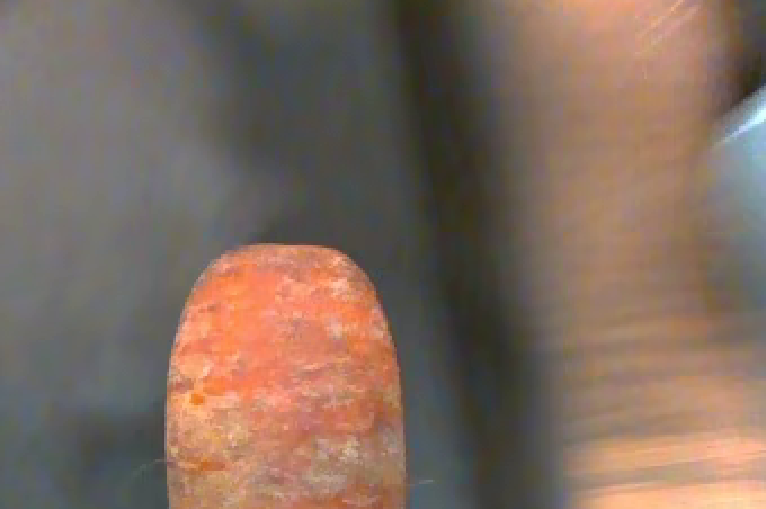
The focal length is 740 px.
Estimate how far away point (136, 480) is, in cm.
12.1
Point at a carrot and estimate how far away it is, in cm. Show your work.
Position in the image: (282, 406)
Edge pixels: (170, 499), (404, 499)
Span in pixels = 404 - 170 = 234 px
Actual span ≈ 2.7 cm
Distance = focal length * actual span / span in pixels = 740 * 2.7 / 234 = 8.5 cm
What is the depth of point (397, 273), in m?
0.131
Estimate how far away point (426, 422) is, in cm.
12.7
